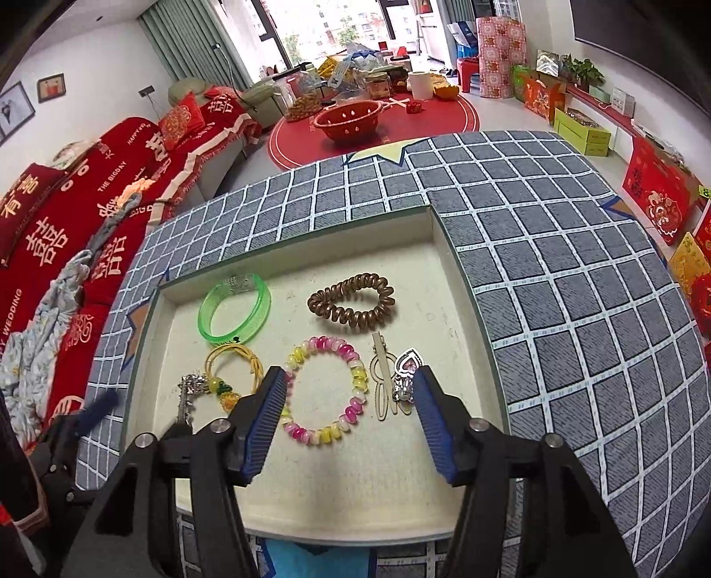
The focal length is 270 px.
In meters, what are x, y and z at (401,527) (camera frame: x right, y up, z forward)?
(0.031, -0.128, 0.116)

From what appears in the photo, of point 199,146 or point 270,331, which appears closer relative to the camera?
point 270,331

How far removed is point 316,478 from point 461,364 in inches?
4.56

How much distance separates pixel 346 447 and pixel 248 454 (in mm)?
98

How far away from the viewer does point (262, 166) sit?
170.3 centimetres

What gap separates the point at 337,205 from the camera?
0.280 metres

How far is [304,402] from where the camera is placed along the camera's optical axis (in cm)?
17.3

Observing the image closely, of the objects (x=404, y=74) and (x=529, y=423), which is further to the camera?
(x=404, y=74)

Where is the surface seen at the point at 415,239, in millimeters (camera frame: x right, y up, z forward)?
(55, 52, 214)

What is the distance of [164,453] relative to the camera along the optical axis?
0.064 m

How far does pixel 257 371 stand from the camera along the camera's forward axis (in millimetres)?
190

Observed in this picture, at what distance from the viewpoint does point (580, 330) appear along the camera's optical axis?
0.141 metres

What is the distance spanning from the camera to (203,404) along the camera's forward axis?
193 millimetres

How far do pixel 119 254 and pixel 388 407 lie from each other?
1.106 m

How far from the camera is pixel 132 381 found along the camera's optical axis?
0.636ft

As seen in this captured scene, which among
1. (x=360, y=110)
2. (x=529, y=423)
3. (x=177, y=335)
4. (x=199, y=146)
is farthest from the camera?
(x=199, y=146)

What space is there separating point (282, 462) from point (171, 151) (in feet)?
7.101
